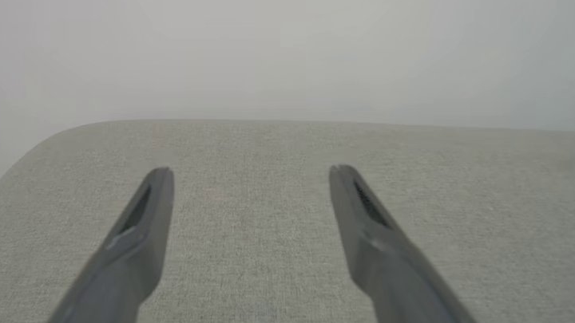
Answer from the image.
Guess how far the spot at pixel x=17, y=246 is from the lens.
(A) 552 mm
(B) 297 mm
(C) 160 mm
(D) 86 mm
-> B
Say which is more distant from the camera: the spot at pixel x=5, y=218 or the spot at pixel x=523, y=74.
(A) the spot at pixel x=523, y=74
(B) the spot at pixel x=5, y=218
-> A
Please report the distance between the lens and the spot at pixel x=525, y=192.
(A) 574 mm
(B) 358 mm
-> B
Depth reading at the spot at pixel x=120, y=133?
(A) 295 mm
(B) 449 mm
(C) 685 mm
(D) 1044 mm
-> B
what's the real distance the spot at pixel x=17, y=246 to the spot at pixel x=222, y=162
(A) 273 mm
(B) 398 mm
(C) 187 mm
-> C
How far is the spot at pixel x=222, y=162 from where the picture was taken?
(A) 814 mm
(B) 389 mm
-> B
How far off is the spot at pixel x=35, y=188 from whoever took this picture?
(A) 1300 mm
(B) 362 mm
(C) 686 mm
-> B
